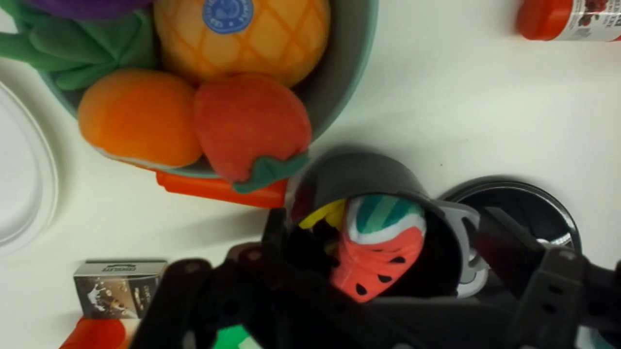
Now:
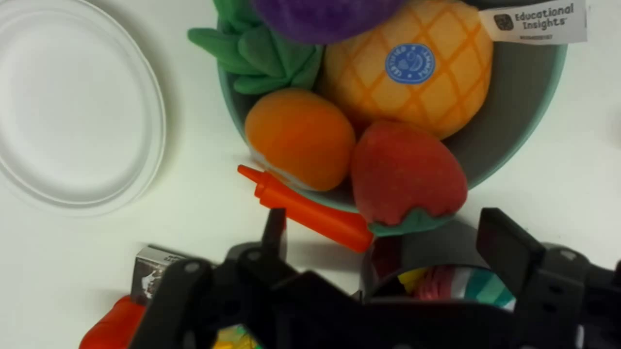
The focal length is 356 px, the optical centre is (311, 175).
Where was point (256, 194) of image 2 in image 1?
[159, 183]
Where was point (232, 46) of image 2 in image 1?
[26, 44]
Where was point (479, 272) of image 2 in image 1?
[369, 198]
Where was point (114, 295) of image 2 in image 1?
[73, 317]
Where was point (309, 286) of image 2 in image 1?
on the gripper
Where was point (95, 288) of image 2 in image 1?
[52, 316]
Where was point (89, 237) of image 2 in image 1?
[24, 271]
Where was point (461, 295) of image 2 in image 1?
[354, 227]
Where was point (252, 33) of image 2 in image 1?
[46, 24]
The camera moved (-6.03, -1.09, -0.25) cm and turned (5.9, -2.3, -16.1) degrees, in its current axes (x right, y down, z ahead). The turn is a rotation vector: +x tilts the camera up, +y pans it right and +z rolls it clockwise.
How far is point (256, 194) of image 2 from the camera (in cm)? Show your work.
Match in image 1: (159, 183)
Lens distortion: small
Without the rotation = (159, 183) rotated by (-5.9, 2.3, 16.1) degrees = (174, 179)
Disparity in x = 174 − 256 = -82 px
Pixels from centre = 174 − 311 = -137 px
Depth = (focal length × move right − pixels from centre × move ahead) ÷ disparity = (356 × (-6.03) − (-137) × (-0.25)) ÷ (-82) = (-2146.68 − 34.25) ÷ (-82) = -2180.93 ÷ (-82) = 26.6 cm
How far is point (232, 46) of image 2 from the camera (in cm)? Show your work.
Match in image 1: (26, 44)
Lens distortion: small
Without the rotation = (26, 44) rotated by (-5.9, 2.3, 16.1) degrees = (98, 21)
Disparity in x = 98 − 232 = -134 px
Pixels from centre = 98 − 311 = -213 px
Depth = (focal length × move right − pixels from centre × move ahead) ÷ disparity = (356 × (-6.03) − (-213) × (-0.25)) ÷ (-134) = (-2146.68 − 53.25) ÷ (-134) = -2199.93 ÷ (-134) = 16.4 cm
